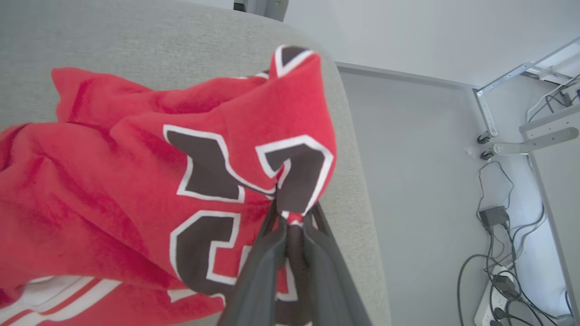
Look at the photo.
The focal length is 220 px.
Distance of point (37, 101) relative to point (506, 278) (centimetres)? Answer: About 146 centimeters apart.
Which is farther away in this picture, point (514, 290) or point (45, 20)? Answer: Looks like point (514, 290).
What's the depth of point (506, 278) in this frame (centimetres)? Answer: It's 90 centimeters away.
